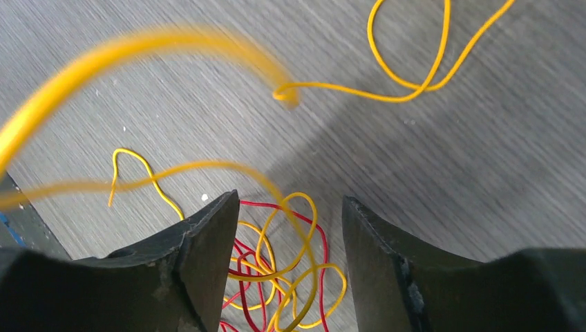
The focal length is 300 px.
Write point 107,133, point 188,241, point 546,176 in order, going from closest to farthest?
point 188,241
point 546,176
point 107,133

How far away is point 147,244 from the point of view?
8.3cm

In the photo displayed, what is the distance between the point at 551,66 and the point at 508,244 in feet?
0.237

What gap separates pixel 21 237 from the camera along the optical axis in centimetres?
32.6

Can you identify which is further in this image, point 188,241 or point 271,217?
point 271,217

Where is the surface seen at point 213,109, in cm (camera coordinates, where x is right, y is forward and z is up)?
(-4.7, 17.5, 3.4)

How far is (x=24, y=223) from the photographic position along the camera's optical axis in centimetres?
31.7

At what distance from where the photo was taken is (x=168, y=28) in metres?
0.175

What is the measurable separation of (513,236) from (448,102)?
0.208 ft

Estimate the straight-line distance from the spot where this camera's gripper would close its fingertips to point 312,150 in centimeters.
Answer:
2.9

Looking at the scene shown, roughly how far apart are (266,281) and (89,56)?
197mm

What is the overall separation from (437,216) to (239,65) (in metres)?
0.125

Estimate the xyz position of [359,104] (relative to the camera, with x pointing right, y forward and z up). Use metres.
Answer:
(0.030, 0.139, 0.029)

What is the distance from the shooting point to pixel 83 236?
273mm

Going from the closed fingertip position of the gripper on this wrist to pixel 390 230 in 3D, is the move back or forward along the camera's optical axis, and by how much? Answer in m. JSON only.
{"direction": "back", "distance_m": 0.053}

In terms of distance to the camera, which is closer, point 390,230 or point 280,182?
point 390,230

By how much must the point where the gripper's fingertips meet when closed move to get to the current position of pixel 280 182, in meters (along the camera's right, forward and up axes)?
(-0.005, 0.018, 0.008)

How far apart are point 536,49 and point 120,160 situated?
0.251 m

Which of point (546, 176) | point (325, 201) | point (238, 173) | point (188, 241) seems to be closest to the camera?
point (188, 241)

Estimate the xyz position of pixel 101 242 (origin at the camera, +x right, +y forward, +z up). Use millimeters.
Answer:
(-172, 263, -67)

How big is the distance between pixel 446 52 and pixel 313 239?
0.365 ft

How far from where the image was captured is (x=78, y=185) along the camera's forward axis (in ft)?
0.841

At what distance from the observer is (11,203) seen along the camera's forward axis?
12.54 inches

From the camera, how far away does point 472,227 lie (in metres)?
0.131

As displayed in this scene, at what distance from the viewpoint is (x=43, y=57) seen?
0.233 metres

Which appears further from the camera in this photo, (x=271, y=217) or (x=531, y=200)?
(x=271, y=217)

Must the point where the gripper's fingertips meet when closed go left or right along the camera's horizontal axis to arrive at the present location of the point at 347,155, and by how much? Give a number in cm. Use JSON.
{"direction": "right", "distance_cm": 2.9}
